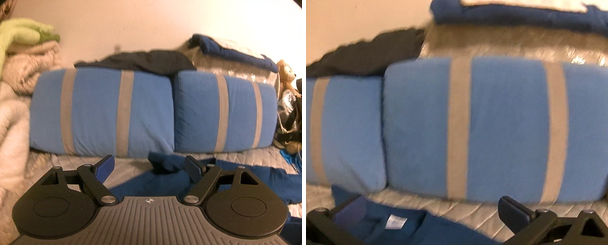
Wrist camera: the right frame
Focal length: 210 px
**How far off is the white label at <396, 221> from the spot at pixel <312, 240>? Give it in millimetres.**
398 mm

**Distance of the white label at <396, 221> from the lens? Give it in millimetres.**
417 mm

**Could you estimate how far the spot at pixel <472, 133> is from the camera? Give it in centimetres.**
43.7 cm

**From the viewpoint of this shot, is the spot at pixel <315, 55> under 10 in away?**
no

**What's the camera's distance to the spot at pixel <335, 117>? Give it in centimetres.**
47.9 cm

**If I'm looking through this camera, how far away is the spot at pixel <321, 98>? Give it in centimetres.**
48.1 cm

